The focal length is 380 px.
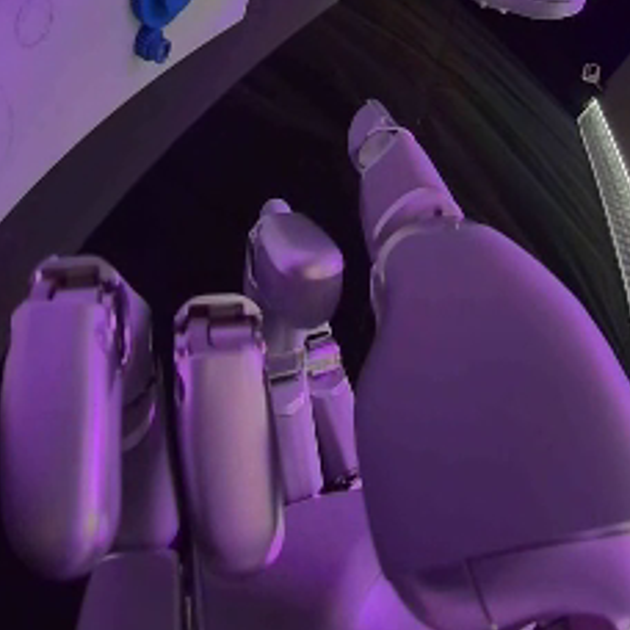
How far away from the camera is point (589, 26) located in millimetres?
1871

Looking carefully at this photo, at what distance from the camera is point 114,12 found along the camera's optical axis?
187 millimetres

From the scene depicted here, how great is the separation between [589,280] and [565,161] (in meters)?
0.798

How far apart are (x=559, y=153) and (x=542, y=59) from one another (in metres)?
0.904

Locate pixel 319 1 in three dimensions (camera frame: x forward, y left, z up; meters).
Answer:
(0.578, 0.008, 0.451)

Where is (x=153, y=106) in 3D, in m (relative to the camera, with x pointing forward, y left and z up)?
(0.307, 0.153, 0.147)

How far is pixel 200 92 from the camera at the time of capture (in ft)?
1.248

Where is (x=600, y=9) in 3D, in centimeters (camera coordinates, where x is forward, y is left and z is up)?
(178.0, -202.3, 177.5)

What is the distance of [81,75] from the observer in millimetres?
193

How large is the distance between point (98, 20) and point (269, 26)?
33.0 cm

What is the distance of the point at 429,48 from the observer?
4.648 ft

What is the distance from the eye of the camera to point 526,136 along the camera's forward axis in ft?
5.086

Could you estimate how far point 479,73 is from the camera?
1.606m

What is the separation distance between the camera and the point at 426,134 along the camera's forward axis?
1.078m

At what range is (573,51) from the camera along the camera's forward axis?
1997 millimetres
